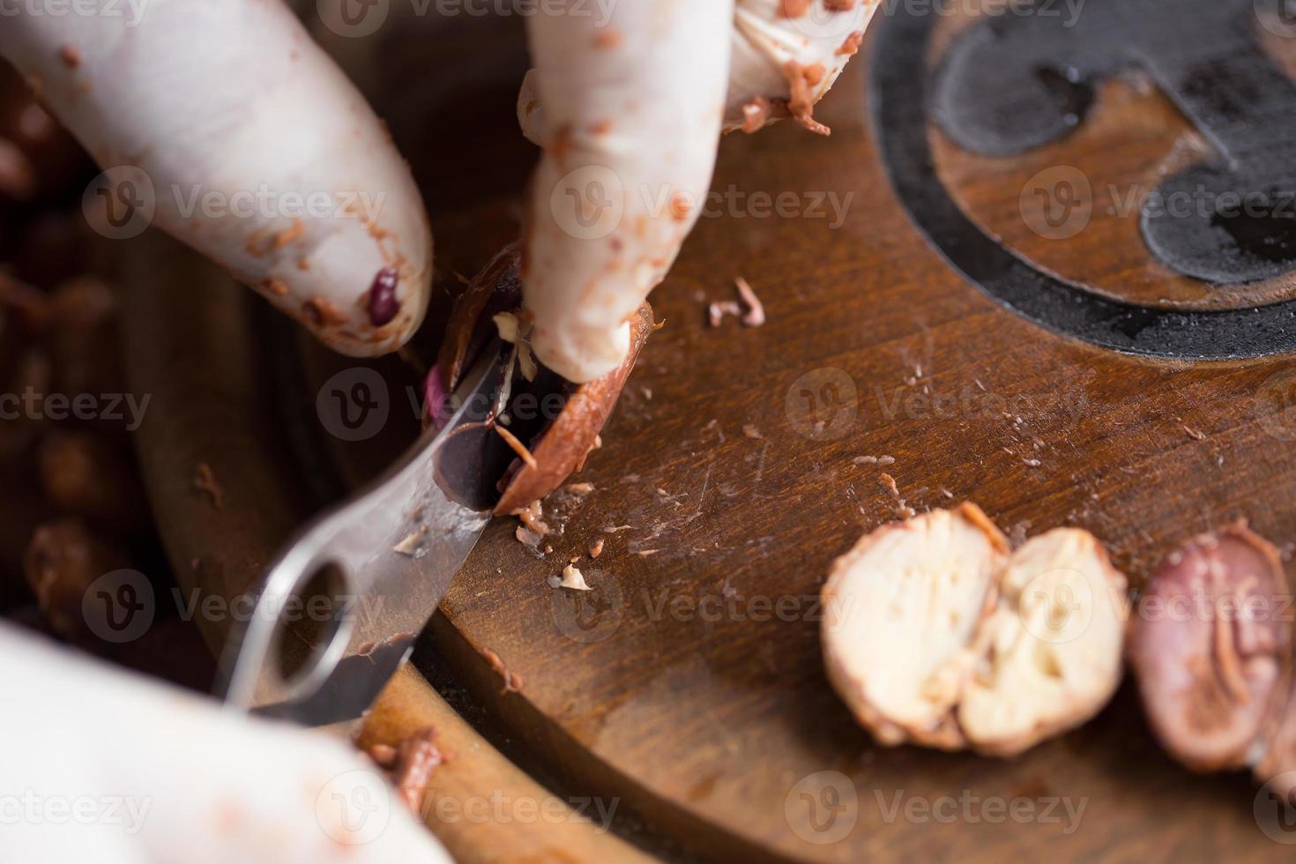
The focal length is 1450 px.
Measured across, the white cacao bean interior comes to 2.6 centimetres.
